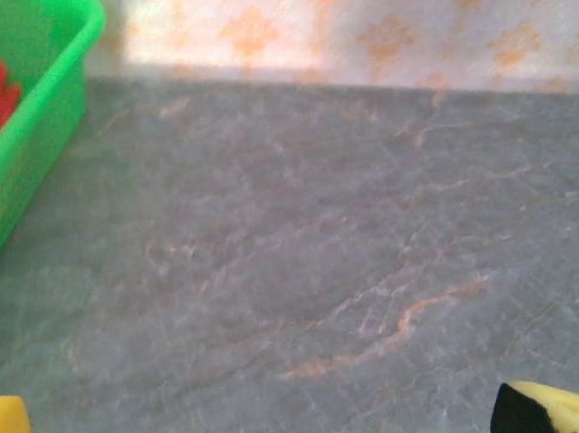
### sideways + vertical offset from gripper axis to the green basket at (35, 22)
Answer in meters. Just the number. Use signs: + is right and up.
[-0.19, 0.06]

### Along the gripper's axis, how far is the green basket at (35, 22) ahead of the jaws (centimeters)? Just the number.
37

